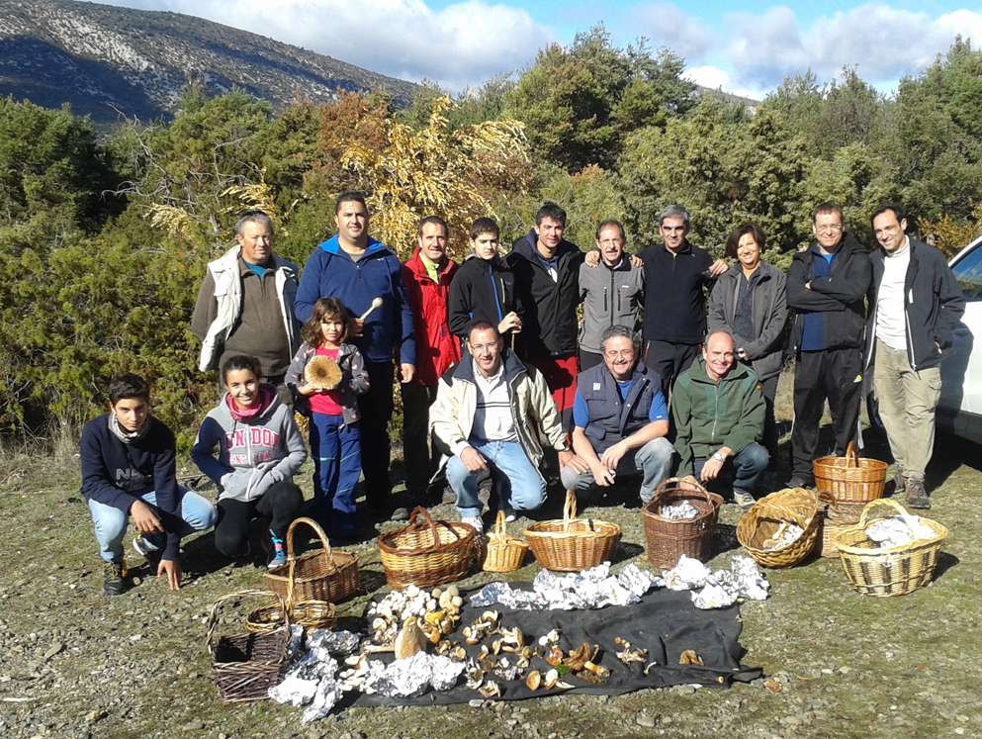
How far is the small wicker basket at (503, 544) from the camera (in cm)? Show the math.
Endpoints: (500, 510), (500, 572)
Physical size ≈ 35.2 cm
Size in the image = 572 - 510 = 62 px
Focal length ≈ 780 px
Distance from the camera = focal length * physical size / size in the image = 780 * 35.2 / 62 = 442.8 cm
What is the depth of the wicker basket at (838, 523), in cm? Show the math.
Endpoints: (826, 491), (826, 557)
Physical size ≈ 37.6 cm
Size in the image = 557 - 491 = 66 px
Distance from the camera = focal length * physical size / size in the image = 780 * 37.6 / 66 = 444.4 cm
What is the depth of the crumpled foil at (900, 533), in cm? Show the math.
Endpoints: (870, 540), (927, 525)
Physical size ≈ 31.0 cm
Size in the image = sqrt((927 - 870)^2 + (540 - 525)^2) = 59 px
Distance from the camera = focal length * physical size / size in the image = 780 * 31.0 / 59 = 409.8 cm
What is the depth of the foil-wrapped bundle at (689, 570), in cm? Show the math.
Endpoints: (662, 572), (710, 572)
Physical size ≈ 25.0 cm
Size in the image = 710 - 662 = 48 px
Distance from the camera = focal length * physical size / size in the image = 780 * 25.0 / 48 = 406.2 cm
